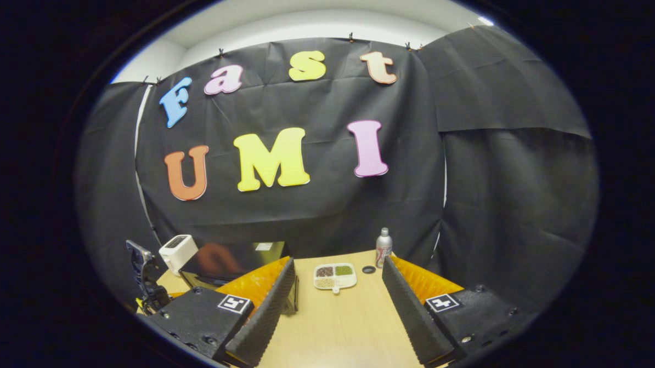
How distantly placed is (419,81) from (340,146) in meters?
0.663

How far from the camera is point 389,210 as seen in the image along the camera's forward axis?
31.08 inches

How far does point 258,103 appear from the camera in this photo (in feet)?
2.295

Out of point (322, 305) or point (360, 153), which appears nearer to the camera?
point (322, 305)

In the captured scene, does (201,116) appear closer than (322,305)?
No

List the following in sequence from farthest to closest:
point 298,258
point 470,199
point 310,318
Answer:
point 298,258 > point 470,199 > point 310,318

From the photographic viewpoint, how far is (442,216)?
2.636 feet

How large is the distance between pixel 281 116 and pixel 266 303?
2.603 ft

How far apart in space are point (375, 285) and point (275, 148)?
72.3cm

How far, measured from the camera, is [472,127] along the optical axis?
53.5cm

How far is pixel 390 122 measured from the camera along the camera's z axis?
73.8cm

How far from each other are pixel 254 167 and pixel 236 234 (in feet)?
1.219

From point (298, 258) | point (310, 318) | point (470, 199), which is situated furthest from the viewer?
point (298, 258)

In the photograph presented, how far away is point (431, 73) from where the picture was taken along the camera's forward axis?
0.672m

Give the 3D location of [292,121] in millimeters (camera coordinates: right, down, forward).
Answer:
(-157, -316, 729)

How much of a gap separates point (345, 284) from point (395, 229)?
1.434 ft

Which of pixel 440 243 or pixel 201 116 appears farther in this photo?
pixel 440 243

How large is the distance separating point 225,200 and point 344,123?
0.668 m

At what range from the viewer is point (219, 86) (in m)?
0.641

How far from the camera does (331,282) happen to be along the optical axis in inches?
20.16

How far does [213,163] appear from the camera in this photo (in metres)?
0.683

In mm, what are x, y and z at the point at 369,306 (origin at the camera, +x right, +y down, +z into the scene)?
(118, 407, 380)

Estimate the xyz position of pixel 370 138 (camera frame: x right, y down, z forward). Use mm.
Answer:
(191, -235, 747)
